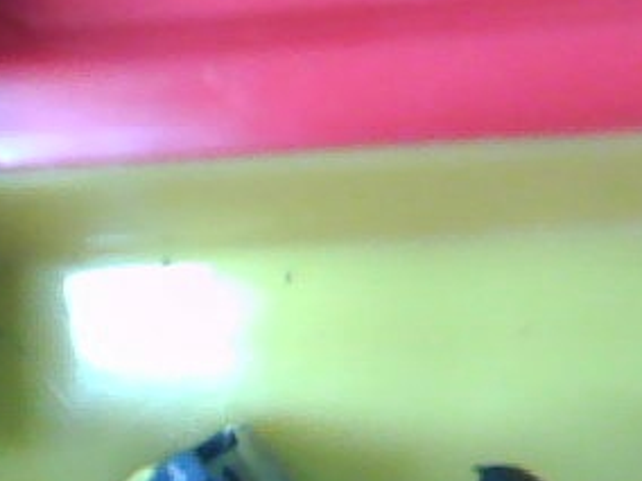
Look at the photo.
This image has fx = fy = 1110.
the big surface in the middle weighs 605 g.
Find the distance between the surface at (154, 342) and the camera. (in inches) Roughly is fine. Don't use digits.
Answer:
Seven inches.
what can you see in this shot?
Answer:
pink surface, yellow-green surface, bluish object, dark tip
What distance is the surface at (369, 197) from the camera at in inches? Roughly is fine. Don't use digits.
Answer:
Six inches.
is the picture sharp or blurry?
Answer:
pretty blurry
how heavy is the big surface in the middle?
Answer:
it weighs 605 g.
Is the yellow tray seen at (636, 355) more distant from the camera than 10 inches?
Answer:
No.
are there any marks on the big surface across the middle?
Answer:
yes, it has a couple of small dark specks on it.
